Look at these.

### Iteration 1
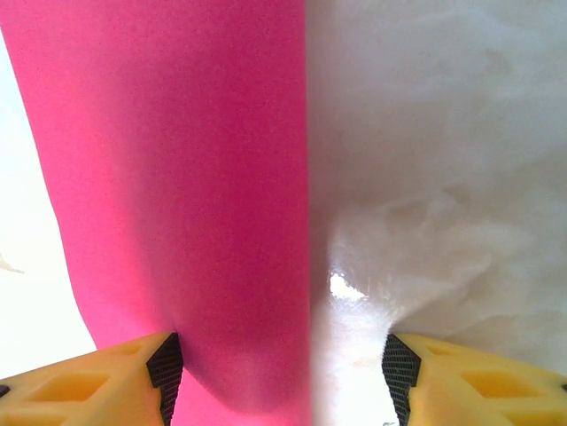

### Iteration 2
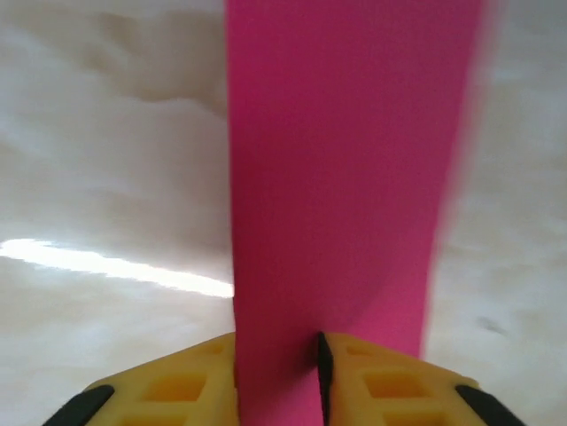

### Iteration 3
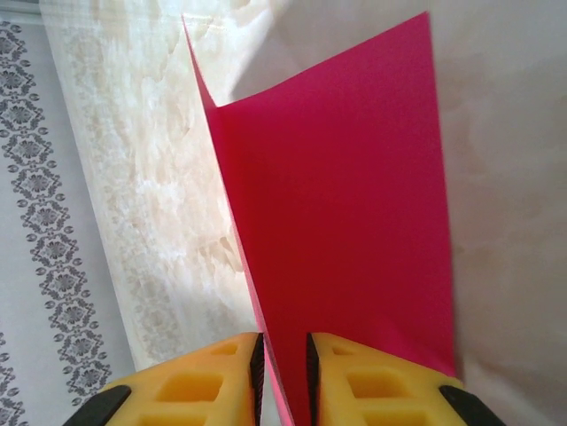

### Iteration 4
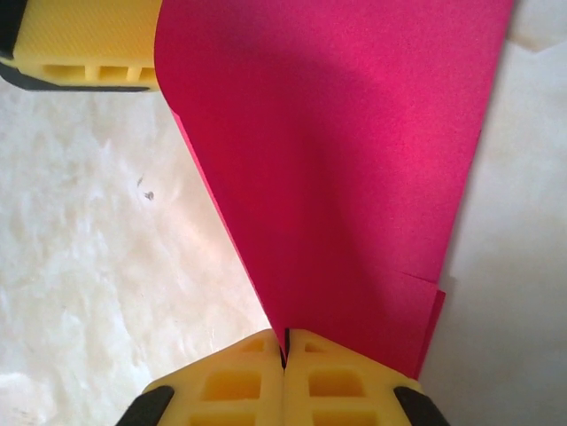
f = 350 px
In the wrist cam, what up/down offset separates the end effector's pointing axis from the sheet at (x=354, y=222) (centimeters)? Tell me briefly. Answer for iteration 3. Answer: Should be 2.5 cm up.
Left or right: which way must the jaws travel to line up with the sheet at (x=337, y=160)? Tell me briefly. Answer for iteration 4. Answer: right
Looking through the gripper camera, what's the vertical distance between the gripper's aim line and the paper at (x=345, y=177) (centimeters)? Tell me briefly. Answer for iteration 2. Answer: Go 3.6 cm up.
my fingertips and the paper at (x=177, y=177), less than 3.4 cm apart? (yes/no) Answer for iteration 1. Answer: no
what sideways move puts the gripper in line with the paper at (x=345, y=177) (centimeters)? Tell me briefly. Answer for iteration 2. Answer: 1.9 cm to the right, more or less.
